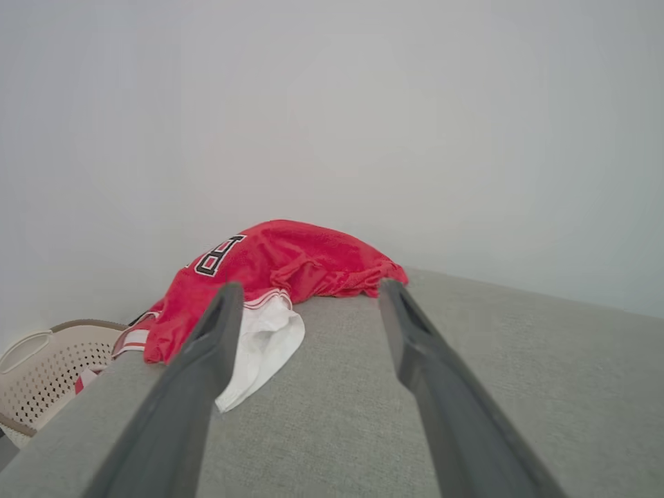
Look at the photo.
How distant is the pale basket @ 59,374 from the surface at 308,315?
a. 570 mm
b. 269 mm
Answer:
a
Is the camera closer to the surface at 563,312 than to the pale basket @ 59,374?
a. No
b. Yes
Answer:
b
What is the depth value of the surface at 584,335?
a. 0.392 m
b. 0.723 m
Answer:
a
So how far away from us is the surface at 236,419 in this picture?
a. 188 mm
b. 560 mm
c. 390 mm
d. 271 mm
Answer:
d
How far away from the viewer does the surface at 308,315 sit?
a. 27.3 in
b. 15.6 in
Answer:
b
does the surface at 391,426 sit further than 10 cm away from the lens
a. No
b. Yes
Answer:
b
